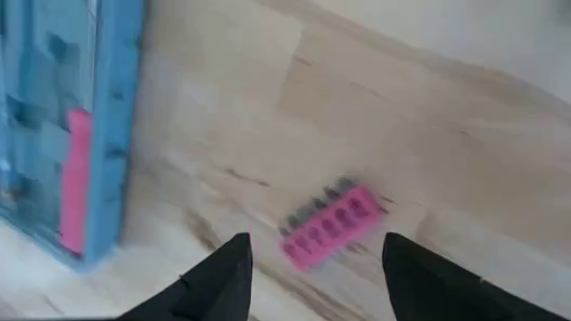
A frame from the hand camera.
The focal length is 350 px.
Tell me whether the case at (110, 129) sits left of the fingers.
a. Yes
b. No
a. Yes
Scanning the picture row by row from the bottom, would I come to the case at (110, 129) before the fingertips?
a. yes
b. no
b. no
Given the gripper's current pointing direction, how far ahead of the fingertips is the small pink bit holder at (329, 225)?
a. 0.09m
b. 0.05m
b. 0.05m
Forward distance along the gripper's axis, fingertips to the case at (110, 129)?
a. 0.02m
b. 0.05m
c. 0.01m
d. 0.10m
d. 0.10m
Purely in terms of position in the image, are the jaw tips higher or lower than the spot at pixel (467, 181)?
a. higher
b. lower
b. lower
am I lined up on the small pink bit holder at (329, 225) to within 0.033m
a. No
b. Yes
b. Yes
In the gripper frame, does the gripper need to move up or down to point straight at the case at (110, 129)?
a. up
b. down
a. up
